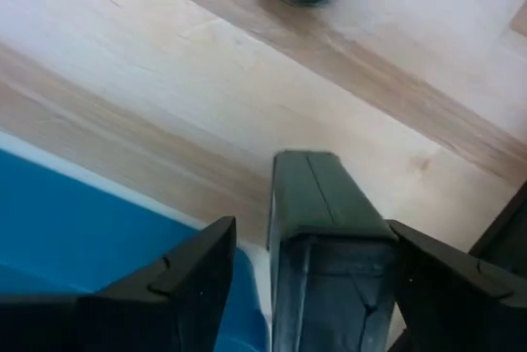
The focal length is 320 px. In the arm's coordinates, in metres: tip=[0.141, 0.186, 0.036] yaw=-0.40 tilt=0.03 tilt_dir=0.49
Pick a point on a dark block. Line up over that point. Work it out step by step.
Dark block: at (310, 196)
Where the gripper would land: (310, 231)
Offset right in the image ≈ -0.001 m
Offset up in the image ≈ 0.015 m
Image right, in the arm's axes = (cos(yaw), sin(yaw)) = (cos(-0.40), sin(-0.40)) = (0.921, -0.389)
Image up, in the arm's axes = (-sin(yaw), cos(yaw)) = (0.389, 0.921)
Move = offset right * image right + offset up * image up = -0.001 * (0.921, -0.389) + 0.015 * (0.389, 0.921) = (0.005, 0.014) m
Target = tip + move = (0.141, 0.186) + (0.005, 0.014) = (0.146, 0.200) m
Length of the move = sqrt(0.005^2 + 0.014^2) = 0.015 m
Already lined up (within 0.02 m)? 0.015 < 0.02, so yes
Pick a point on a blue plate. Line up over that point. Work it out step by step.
Blue plate: at (56, 235)
Where the gripper would land: (310, 231)
Offset right in the image ≈ -0.094 m
Offset up in the image ≈ -0.006 m
Image right, in the arm's axes = (cos(yaw), sin(yaw)) = (cos(-0.40), sin(-0.40)) = (0.921, -0.389)
Image up, in the arm's axes = (-sin(yaw), cos(yaw)) = (0.389, 0.921)
Move = offset right * image right + offset up * image up = -0.094 * (0.921, -0.389) + (-0.006) * (0.389, 0.921) = (-0.089, 0.031) m
Target = tip + move = (0.141, 0.186) + (-0.089, 0.031) = (0.052, 0.217) m
Length of the move = sqrt((-0.089)^2 + 0.031^2) = 0.094 m
Already lined up (within 0.02 m)? 0.094 >= 0.02, so no
